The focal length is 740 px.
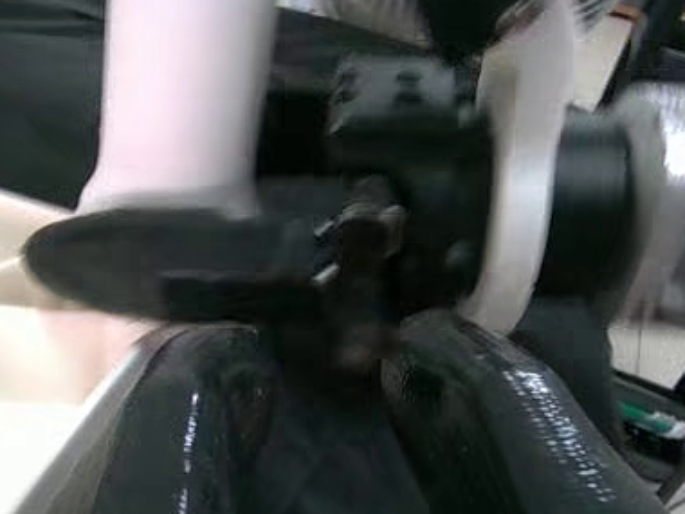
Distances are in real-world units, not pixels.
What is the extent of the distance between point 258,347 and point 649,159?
0.095 metres

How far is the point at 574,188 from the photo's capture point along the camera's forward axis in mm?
150

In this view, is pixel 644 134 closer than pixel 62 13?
Yes

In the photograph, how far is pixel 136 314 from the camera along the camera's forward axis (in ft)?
0.474

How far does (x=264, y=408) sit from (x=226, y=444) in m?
0.021

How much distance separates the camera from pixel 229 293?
0.135 metres

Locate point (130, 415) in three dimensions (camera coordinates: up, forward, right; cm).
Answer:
(-1.6, 6.9, -2.1)

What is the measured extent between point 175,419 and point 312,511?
118 mm

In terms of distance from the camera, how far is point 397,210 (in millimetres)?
142

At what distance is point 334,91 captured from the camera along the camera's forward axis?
16.0 cm

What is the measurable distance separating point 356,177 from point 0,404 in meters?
0.099

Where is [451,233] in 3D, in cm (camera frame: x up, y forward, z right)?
(0.4, 14.6, 2.1)

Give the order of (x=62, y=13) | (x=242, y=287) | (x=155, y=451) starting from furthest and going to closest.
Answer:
1. (x=62, y=13)
2. (x=242, y=287)
3. (x=155, y=451)

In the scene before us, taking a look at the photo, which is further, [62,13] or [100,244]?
[62,13]

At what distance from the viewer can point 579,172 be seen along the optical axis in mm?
151

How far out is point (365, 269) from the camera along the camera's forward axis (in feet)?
0.446

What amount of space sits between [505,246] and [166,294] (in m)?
0.067

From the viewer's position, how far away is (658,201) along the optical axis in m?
0.147

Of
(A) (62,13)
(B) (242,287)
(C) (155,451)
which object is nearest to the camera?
(C) (155,451)

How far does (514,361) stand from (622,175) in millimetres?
89

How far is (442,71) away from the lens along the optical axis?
0.156 metres

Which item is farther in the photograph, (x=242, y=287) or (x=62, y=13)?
(x=62, y=13)

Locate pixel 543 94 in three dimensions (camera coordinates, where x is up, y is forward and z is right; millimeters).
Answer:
(30, 143, 37)
